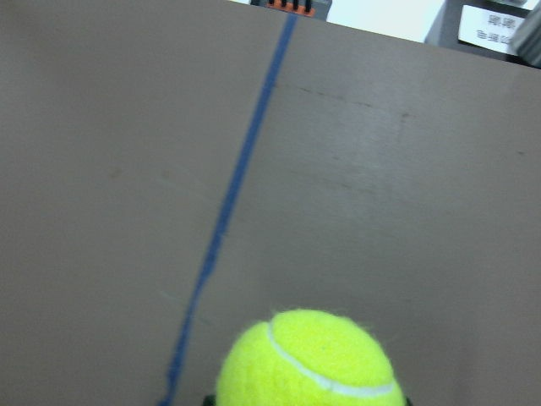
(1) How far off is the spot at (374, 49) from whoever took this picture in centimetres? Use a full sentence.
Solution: The range from the camera to the spot at (374, 49) is 36.6 cm.
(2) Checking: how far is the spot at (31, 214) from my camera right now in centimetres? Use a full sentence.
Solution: The distance between the lens and the spot at (31, 214) is 33.0 cm.
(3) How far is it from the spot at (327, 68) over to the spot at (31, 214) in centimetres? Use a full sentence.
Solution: The spot at (327, 68) and the spot at (31, 214) sit about 28.9 cm from each other.
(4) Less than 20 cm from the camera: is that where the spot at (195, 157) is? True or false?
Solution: false
